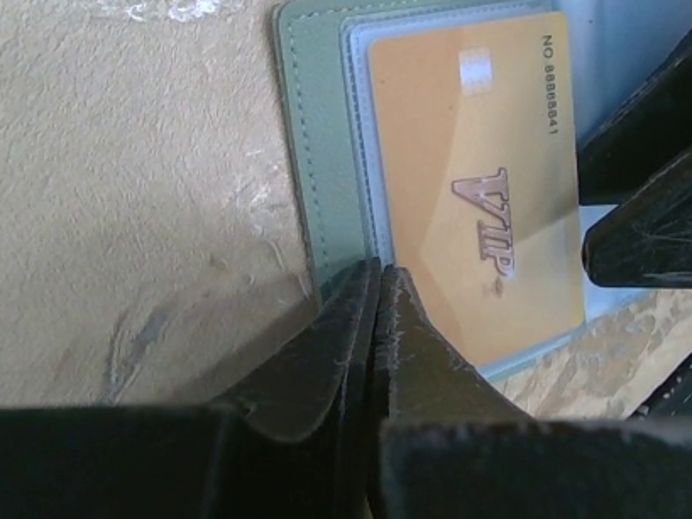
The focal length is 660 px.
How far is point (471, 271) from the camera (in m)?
0.161
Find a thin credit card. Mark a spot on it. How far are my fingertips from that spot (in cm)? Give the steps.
Where the fingertips would meet: pixel (380, 280), depth ≈ 14.8 cm
Thin credit card: pixel (476, 122), depth ≈ 15.3 cm
Ahead = object depth - fingertip depth = 15.3 - 14.8 = 0.5 cm
Right of the fingertips ≈ 2.2 cm
Down from the fingertips ≈ -3.6 cm
Straight-line distance = √(ahead² + right² + down²) = √(0.5² + 2.2² + (-3.6)²) = 4.2 cm
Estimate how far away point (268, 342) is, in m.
0.143
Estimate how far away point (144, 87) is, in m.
0.121
